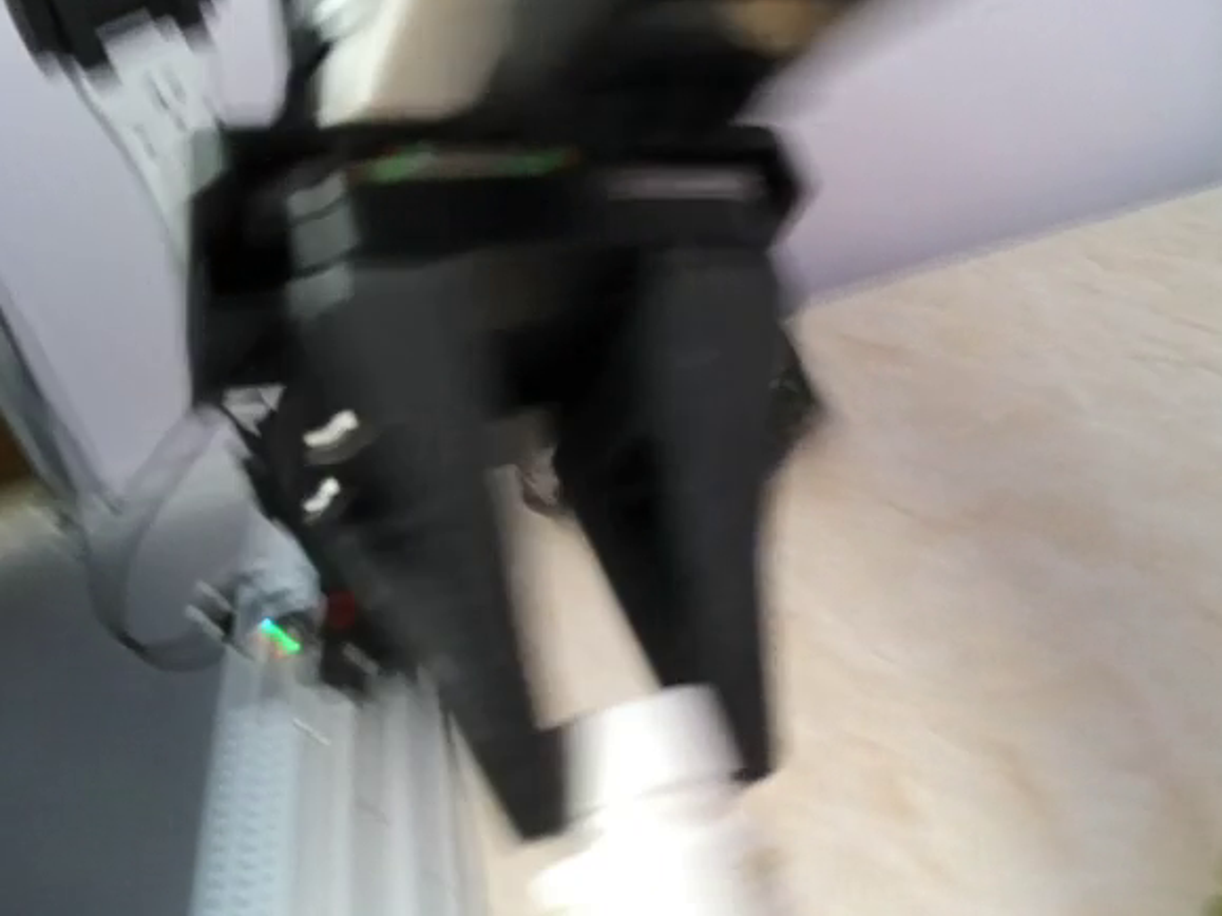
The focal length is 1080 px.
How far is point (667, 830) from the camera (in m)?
0.137
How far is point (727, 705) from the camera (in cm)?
15.2
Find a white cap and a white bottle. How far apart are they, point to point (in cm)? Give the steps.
White cap: pixel (629, 750), depth ≈ 14.2 cm
White bottle: pixel (663, 887), depth ≈ 13.4 cm
Offset in the image plane ≈ 1.7 cm
Depth offset = 14.2 − 13.4 = 0.8 cm
Total distance = √(offset in the image plane² + depth offset²) = √(1.7² + 0.8²) = 1.9 cm
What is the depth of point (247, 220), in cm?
14.6
